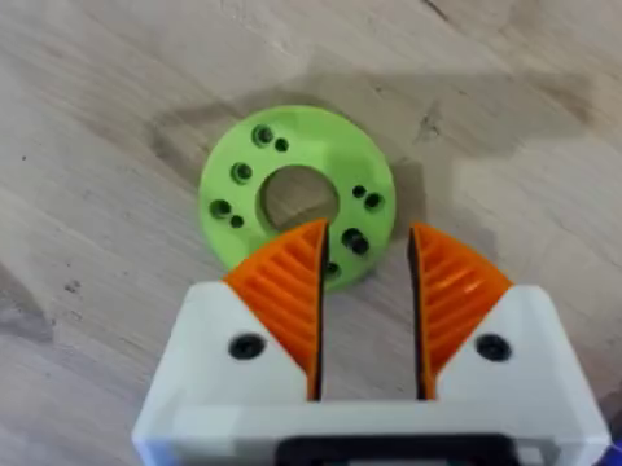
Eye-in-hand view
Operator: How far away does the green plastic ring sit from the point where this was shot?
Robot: 0.217 m.
